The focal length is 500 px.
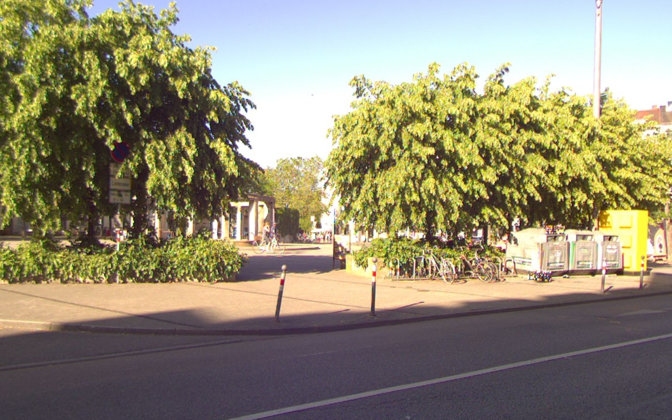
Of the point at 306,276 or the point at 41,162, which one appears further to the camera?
the point at 306,276

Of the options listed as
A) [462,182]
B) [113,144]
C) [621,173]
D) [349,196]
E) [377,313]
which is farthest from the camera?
[621,173]

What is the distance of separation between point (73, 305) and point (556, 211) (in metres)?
17.6

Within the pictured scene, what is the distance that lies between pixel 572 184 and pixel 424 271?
24.5 ft

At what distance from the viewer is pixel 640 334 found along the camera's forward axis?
773cm

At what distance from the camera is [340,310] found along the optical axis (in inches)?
379

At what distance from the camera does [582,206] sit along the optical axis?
2023 centimetres

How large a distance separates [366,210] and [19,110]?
10.0 m

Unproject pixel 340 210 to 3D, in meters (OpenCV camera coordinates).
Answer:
(0.14, 0.02, 17.41)

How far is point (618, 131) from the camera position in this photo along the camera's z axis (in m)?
21.0

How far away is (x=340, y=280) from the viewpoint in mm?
14378

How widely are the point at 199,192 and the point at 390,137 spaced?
6.30 meters

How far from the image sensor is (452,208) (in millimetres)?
15840

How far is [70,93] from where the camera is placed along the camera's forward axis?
11.6 meters

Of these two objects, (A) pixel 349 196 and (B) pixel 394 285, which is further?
(A) pixel 349 196

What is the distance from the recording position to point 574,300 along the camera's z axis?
12.4 metres

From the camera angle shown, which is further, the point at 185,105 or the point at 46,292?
the point at 185,105

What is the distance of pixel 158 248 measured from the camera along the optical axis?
1376 centimetres

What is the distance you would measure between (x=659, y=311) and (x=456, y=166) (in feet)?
25.3

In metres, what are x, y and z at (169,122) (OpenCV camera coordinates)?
(-4.48, -2.26, 13.32)

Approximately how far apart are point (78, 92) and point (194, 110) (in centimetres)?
330

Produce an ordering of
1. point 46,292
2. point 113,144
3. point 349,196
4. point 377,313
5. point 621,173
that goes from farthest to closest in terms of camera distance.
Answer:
point 621,173 > point 349,196 > point 113,144 > point 46,292 > point 377,313

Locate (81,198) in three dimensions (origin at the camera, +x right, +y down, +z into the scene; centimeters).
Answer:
(-698, -30, 1340)
